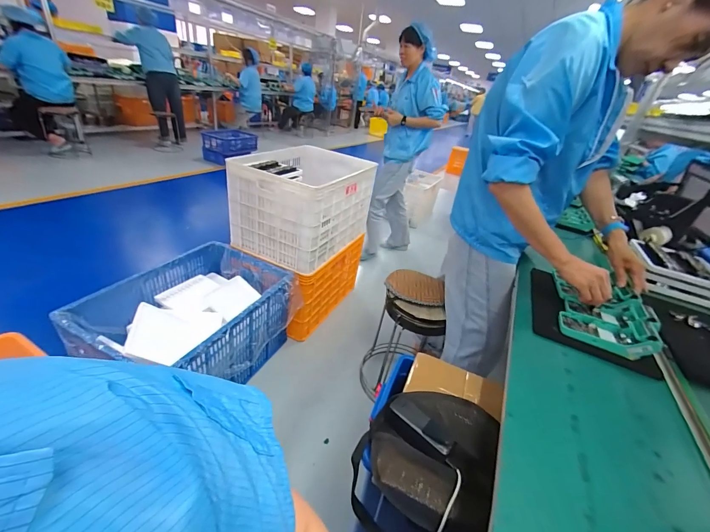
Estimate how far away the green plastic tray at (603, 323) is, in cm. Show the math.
Endpoints: (558, 320), (663, 341)
Actual span ~ 26.5 cm
Span in the image = sqrt((663 - 558)**2 + (341 - 320)**2) = 107 px
Focal length ~ 310 px
Distance from the camera = focal length * actual span / span in the image = 310 * 26.5 / 107 = 76.8 cm
